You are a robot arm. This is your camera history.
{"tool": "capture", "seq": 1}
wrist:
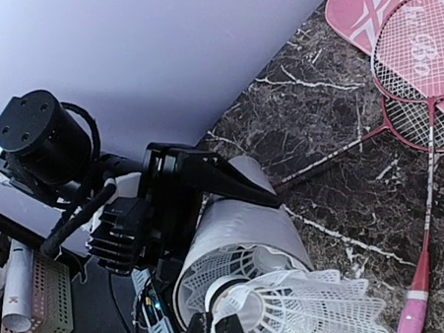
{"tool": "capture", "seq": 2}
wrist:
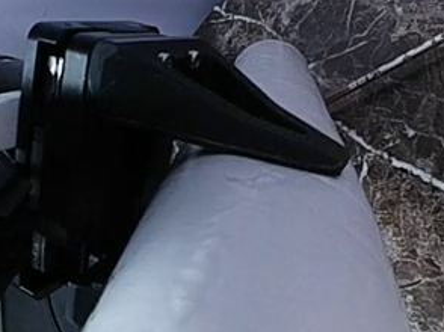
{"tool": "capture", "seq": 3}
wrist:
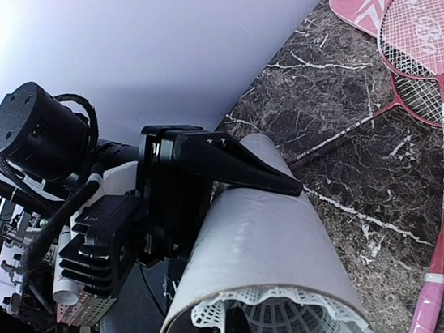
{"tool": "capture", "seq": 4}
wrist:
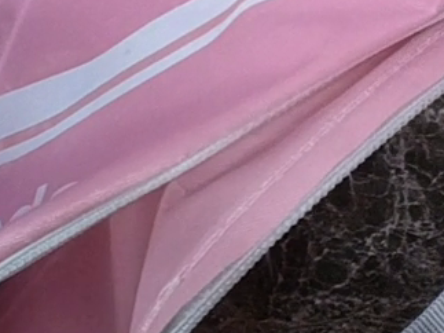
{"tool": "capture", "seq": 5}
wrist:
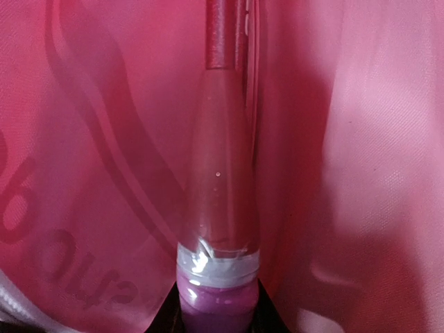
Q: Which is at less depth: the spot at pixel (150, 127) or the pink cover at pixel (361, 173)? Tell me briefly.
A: Should be the pink cover at pixel (361, 173).
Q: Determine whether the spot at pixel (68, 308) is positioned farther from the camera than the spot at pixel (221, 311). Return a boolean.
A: True
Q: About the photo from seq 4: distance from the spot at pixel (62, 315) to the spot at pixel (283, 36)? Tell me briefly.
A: Close to 9.8 centimetres.
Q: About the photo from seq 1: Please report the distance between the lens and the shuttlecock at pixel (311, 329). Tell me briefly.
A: Maybe 10.6 centimetres.
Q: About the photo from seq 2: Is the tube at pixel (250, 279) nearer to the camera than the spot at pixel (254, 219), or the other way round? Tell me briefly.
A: The tube at pixel (250, 279) is the nearer one.
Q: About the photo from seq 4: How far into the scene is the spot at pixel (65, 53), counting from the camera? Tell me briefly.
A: Maybe 14.0 centimetres.
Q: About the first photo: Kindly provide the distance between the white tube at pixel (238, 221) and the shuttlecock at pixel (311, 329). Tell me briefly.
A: Roughly 8.2 centimetres.
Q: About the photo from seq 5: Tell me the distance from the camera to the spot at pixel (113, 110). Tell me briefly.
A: Somewhere near 10.4 centimetres.
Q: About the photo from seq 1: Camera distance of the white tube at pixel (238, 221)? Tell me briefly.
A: I'd say 18.0 centimetres.
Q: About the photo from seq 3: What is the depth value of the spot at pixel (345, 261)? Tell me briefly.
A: 30.1 centimetres, roughly.
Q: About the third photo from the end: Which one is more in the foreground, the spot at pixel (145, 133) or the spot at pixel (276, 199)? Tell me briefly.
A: It's the spot at pixel (276, 199).
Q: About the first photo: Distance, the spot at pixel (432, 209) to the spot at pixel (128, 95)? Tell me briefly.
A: Roughly 60.7 centimetres.
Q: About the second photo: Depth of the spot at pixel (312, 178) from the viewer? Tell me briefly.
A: Maybe 14.1 centimetres.
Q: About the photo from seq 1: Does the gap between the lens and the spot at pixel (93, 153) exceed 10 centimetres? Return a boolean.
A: True
